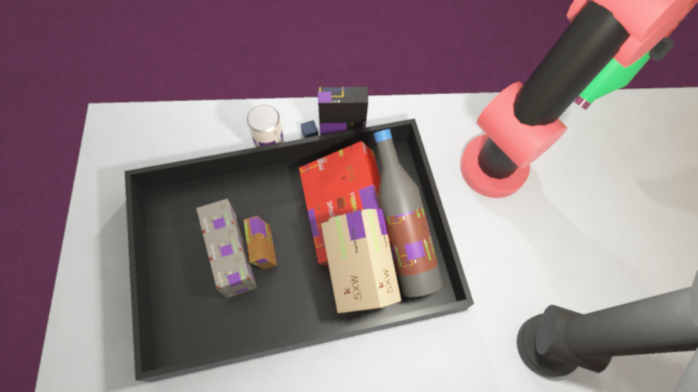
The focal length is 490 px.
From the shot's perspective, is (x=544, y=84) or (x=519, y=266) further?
(x=519, y=266)

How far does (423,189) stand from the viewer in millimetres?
1045

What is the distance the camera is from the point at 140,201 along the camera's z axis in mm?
1006

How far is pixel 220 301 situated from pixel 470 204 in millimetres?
548

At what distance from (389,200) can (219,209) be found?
1.068ft

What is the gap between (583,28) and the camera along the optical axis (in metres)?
0.716

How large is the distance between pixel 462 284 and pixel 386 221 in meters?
0.184

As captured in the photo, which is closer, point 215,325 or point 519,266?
point 215,325

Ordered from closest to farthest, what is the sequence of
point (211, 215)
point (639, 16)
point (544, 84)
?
point (639, 16) → point (544, 84) → point (211, 215)

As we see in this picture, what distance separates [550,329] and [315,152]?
0.569 m

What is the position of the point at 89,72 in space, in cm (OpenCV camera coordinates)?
(-107.9, -51.4, 205.0)

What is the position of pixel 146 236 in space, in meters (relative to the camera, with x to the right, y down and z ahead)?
(-0.411, 0.082, 1.000)

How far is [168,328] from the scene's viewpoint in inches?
36.61

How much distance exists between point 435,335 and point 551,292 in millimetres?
253

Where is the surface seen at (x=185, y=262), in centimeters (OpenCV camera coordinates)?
(-32.5, 13.3, 98.0)

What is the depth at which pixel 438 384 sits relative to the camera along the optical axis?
0.905 metres

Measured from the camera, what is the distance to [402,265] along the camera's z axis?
88.0 centimetres

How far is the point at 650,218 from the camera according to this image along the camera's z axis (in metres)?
1.045

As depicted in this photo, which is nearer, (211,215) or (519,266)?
(211,215)

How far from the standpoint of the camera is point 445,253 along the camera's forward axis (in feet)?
3.184

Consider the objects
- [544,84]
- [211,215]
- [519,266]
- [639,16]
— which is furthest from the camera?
[519,266]

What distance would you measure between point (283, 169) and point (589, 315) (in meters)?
0.645

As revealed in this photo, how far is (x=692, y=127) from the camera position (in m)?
1.135
